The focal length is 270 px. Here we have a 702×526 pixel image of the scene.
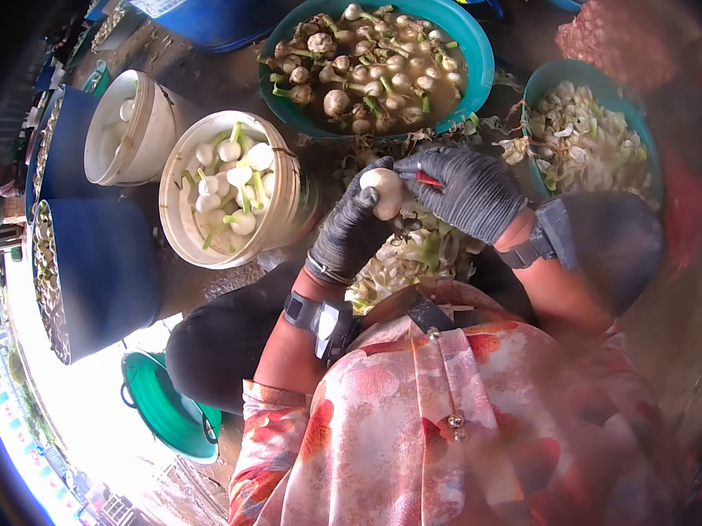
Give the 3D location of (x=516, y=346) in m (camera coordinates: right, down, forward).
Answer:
(0.138, 0.071, 0.188)

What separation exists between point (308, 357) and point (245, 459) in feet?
0.471

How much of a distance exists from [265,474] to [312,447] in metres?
0.053

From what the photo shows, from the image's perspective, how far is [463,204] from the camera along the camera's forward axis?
9.36 inches

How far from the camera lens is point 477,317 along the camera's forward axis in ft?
0.888

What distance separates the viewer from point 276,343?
1.014 feet

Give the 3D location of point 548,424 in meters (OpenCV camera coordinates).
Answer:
(0.130, 0.109, 0.120)

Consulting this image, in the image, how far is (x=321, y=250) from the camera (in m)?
0.299

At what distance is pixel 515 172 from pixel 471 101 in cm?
23.9

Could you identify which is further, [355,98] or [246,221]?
[355,98]

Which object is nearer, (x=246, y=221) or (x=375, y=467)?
(x=375, y=467)

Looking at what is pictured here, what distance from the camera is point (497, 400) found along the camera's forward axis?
15.6 cm

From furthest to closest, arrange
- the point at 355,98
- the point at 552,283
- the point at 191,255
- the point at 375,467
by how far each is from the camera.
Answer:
1. the point at 355,98
2. the point at 191,255
3. the point at 552,283
4. the point at 375,467

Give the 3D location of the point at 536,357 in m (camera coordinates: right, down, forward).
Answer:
(0.151, 0.079, 0.174)

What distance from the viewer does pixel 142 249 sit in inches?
32.54

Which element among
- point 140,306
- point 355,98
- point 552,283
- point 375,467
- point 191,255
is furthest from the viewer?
point 140,306

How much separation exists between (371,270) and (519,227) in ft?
1.389

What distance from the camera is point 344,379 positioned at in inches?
8.65

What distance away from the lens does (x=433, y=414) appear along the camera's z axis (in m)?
0.159

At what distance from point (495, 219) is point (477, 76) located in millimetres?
497

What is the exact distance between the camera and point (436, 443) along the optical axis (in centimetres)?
13.5

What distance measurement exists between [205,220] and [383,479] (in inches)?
23.63
